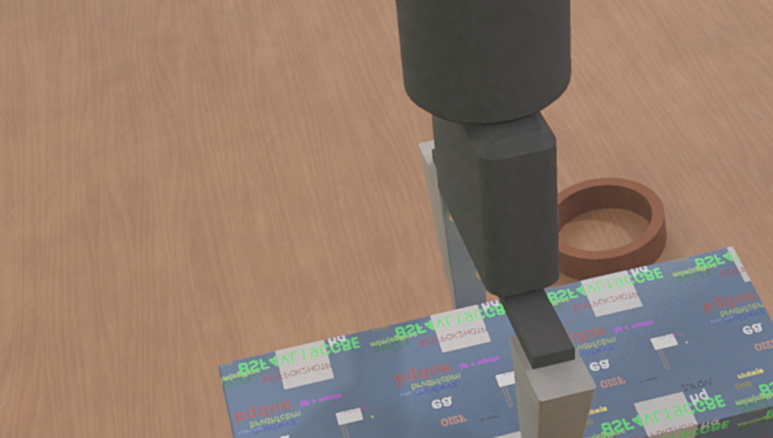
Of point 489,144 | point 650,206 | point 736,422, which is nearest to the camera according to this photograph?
point 489,144

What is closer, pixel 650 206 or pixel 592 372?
pixel 592 372

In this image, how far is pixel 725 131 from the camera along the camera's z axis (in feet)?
3.729

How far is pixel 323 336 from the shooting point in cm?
105.0

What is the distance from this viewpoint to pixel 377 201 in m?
1.161

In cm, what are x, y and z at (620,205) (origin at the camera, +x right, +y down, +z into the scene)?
(18.3, -1.0, 108.8)

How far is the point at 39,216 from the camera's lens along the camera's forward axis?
4.083ft

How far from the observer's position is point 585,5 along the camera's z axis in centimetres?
132.3

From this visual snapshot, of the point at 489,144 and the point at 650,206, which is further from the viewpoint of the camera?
the point at 650,206

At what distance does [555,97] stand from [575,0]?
3.058 feet

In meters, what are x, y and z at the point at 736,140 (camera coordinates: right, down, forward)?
(0.284, -0.064, 1.125)

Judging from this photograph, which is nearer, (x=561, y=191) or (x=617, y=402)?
(x=617, y=402)

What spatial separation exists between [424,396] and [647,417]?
8.1 centimetres

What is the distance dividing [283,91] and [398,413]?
842mm

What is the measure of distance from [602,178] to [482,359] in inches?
23.20

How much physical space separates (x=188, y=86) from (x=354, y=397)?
892 mm

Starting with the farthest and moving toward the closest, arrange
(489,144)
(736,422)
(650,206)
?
(650,206)
(736,422)
(489,144)

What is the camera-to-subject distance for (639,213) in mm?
1080

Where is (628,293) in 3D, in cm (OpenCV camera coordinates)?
(9.3, 2.9, 53.5)

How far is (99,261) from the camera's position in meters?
1.177

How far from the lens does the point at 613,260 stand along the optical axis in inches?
40.04

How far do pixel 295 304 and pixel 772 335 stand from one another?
23.77 inches

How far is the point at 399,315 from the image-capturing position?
3.446 feet
